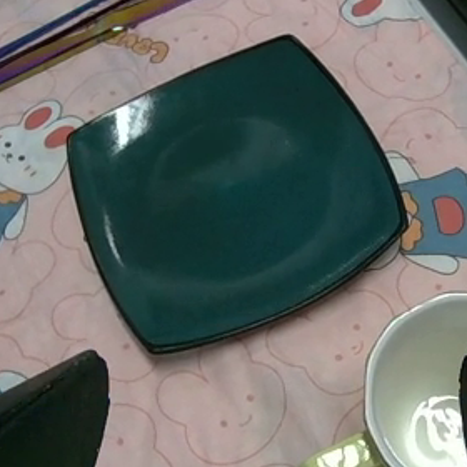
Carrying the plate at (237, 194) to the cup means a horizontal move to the right in the frame.
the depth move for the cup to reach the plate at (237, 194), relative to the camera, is farther
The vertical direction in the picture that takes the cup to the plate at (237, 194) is up.
